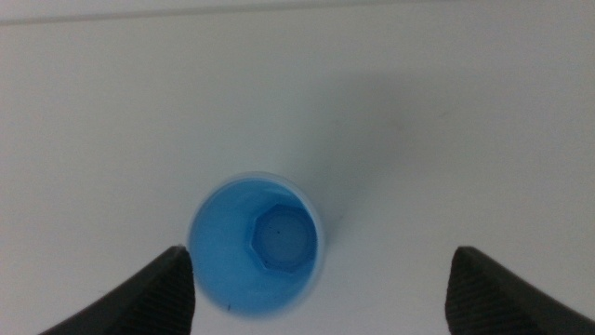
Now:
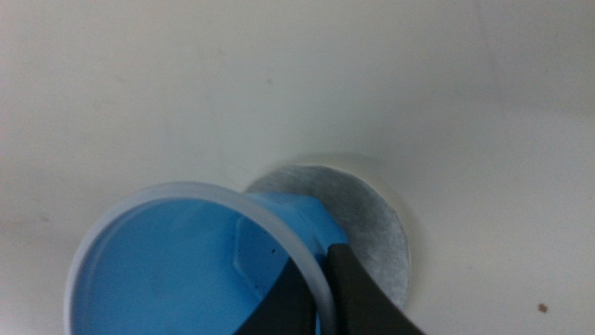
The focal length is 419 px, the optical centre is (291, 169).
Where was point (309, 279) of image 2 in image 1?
on the gripper
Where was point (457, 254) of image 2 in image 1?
out of view
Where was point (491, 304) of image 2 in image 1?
out of view
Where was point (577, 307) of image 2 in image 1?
out of view
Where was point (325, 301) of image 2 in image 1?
on the gripper
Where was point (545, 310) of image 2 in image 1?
out of view
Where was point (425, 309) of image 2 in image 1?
out of view
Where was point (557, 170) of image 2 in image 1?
out of view
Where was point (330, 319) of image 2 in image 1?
on the gripper
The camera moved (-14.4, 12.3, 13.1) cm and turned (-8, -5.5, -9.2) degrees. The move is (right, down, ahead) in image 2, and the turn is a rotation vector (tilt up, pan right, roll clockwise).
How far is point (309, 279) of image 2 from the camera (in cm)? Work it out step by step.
Same point in image 1: it moves with the camera, so can't triangulate
Depth ≈ 9.6 cm
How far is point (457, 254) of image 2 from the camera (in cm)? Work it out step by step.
Same point in image 1: out of view, so can't triangulate
Depth ≈ 17.4 cm
